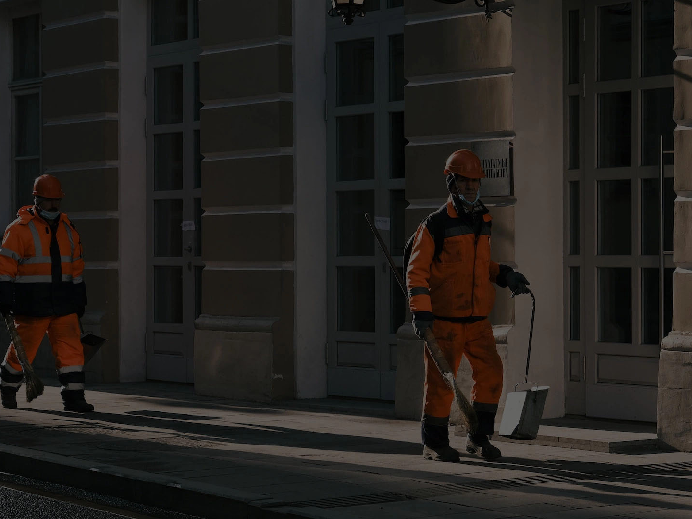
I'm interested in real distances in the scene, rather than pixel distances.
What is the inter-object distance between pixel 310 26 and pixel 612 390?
4.43m

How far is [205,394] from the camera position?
12.2m

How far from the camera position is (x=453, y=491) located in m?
6.96

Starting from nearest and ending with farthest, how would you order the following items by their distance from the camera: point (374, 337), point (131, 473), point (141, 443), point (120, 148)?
point (131, 473) → point (141, 443) → point (374, 337) → point (120, 148)

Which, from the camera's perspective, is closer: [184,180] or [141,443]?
[141,443]

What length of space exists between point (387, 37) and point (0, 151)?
629cm

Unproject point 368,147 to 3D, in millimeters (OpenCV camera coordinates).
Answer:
(204, -1003, 11617)

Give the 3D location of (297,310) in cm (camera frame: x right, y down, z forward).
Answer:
(-44, 46, 1170)

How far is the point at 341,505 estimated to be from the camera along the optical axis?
6.46m

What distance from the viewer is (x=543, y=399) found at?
26.9ft

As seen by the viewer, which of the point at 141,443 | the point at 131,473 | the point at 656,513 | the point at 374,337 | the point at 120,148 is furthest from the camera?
the point at 120,148

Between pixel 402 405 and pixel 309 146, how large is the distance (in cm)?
268

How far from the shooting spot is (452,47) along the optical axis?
10078mm

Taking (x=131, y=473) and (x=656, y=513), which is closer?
(x=656, y=513)

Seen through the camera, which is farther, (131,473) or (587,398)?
(587,398)

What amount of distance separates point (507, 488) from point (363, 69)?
549cm

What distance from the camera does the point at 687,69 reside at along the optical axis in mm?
8553

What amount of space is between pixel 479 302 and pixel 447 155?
2300mm

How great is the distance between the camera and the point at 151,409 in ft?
36.6

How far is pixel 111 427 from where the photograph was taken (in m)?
9.85

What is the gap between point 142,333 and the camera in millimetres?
13767

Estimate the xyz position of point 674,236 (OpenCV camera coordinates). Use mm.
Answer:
(2184, -152, 8631)

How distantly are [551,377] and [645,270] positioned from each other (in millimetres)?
1109
